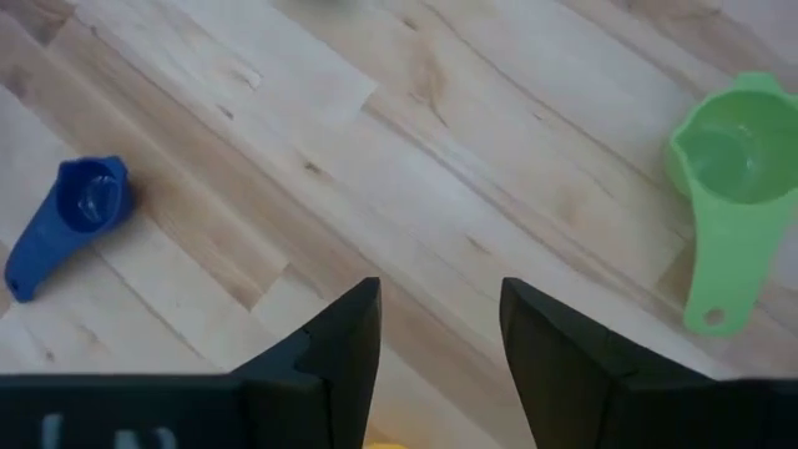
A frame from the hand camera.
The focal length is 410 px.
Which direction, right or left as seen in the image, should the green cup near (730, 162) be nudged to get it closer to the dark blue cup near (70, 218)?

Left

Suppose the dark blue cup near (70, 218) gets nudged to the left in the picture; would it end up more centred?

No

To tow the green cup near (730, 162) toward the nearer side edge of the picture, do you pull it right?

Yes

